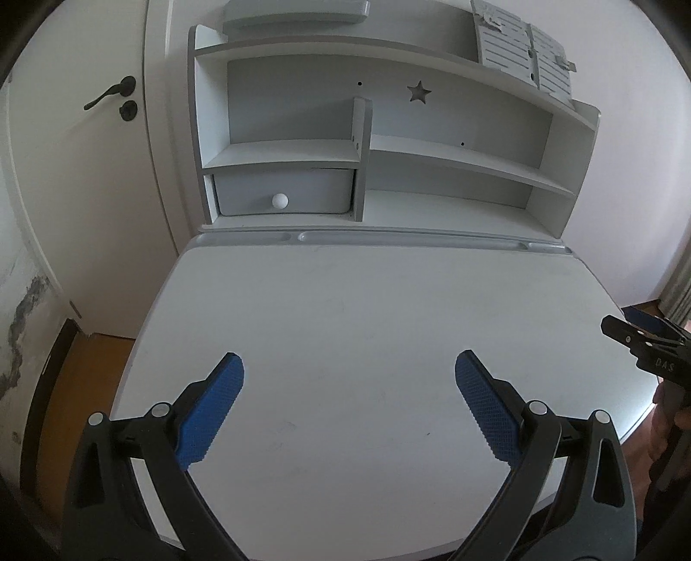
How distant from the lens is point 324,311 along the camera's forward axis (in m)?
0.286

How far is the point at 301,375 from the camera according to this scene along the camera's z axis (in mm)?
226

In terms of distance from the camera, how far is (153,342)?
8.93 inches

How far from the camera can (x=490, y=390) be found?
79 millimetres

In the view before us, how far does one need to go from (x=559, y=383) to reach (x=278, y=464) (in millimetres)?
304

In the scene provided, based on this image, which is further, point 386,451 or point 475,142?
point 475,142

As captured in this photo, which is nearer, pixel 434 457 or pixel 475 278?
pixel 434 457

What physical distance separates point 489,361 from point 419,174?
42.2 cm

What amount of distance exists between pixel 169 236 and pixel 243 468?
25.08 inches

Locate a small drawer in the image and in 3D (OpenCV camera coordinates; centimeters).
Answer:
(280, 193), at (-10.5, -14.2, 40.0)

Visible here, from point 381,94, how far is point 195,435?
53.8 cm

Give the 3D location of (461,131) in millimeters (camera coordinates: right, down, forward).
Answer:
(240, -316, 455)

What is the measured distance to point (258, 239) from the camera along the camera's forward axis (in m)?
0.377

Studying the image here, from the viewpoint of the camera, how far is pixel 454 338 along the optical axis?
0.267 meters

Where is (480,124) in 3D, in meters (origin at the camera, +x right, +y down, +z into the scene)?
(0.288, -0.339, 0.443)

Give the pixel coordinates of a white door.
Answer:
(85, 151)

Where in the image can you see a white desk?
(367, 311)

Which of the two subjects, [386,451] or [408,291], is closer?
[386,451]

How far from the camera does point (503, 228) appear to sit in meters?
0.476

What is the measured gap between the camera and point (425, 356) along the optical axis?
0.249 m
